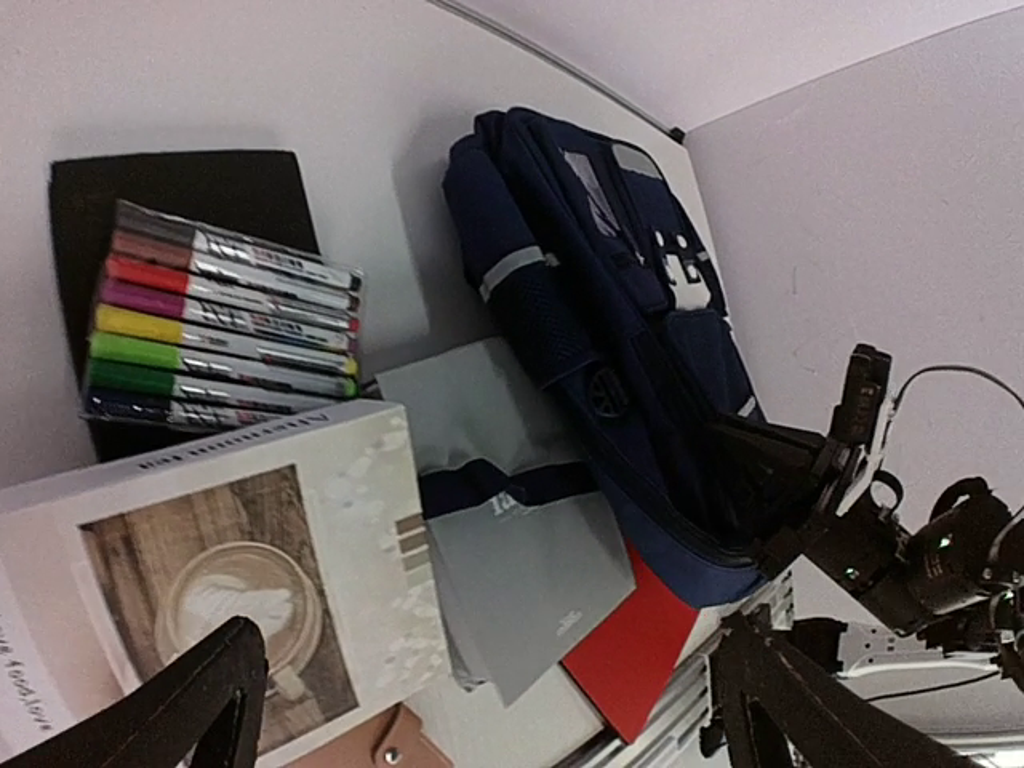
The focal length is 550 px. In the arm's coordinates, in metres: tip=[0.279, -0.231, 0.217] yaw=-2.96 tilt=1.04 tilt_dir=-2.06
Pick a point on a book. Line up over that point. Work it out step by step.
Book: pixel (282, 524)
Spot straight below the gripper: (231, 577)
Gap right in the image ≈ 0.020 m
Gap up in the image ≈ 0.025 m
Image right, in the arm's axes = (cos(yaw), sin(yaw)) = (cos(-2.96), sin(-2.96)) = (-0.984, -0.181)
Image up, in the arm's axes = (-sin(yaw), cos(yaw)) = (0.181, -0.984)
Move = gap right · image right + gap up · image up = 0.020 · (-0.984, -0.181) + 0.025 · (0.181, -0.984) = (-0.015, -0.028) m
New position = tip + move = (0.279, -0.231) + (-0.015, -0.028) = (0.264, -0.259) m
Length of the move = √((-0.015)² + (-0.028)²) = 0.032 m
Lined up before the move (within 0.02 m)? 0.032 ≥ 0.02, so no
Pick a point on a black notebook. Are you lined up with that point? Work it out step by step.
Black notebook: pixel (244, 191)
Spot straight below the gripper: (231, 577)
Gap right in the image ≈ -0.007 m (measured parallel to the ground, though from here the point appears right of the landing spot)
Gap up in the image ≈ 0.203 m
Image right, in the arm's axes = (cos(yaw), sin(yaw)) = (cos(-2.96), sin(-2.96)) = (-0.984, -0.181)
Image up, in the arm's axes = (-sin(yaw), cos(yaw)) = (0.181, -0.984)
Move = gap right · image right + gap up · image up = -0.007 · (-0.984, -0.181) + 0.203 · (0.181, -0.984) = (0.044, -0.198) m
New position = tip + move = (0.279, -0.231) + (0.044, -0.198) = (0.323, -0.429) m
Length of the move = √(0.044² + (-0.198)²) = 0.203 m
Lined up (within 0.02 m)? 0.203 ≥ 0.02, so no
